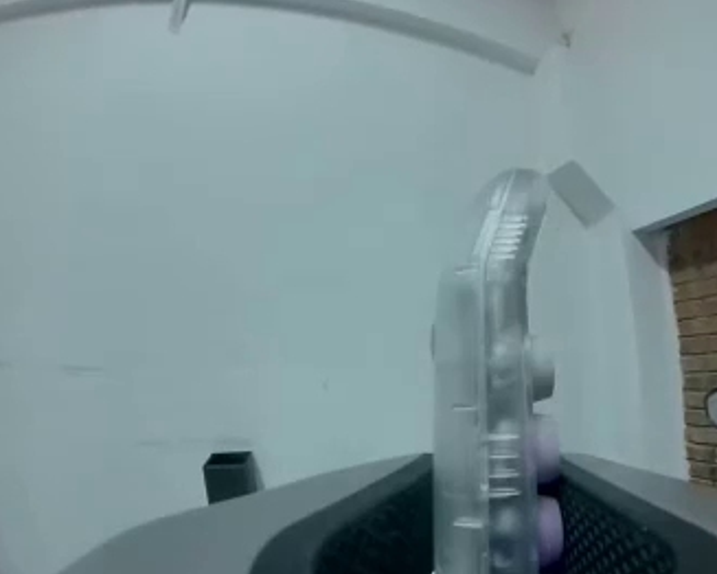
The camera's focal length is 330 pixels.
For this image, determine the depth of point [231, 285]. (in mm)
Roughly 852mm.
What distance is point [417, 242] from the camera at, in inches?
36.6in or so.
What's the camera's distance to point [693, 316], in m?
Approximately 0.719m.
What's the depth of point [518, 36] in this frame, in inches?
Estimated at 43.5in.
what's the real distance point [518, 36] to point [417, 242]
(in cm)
About 107.2cm.
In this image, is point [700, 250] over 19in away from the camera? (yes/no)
yes
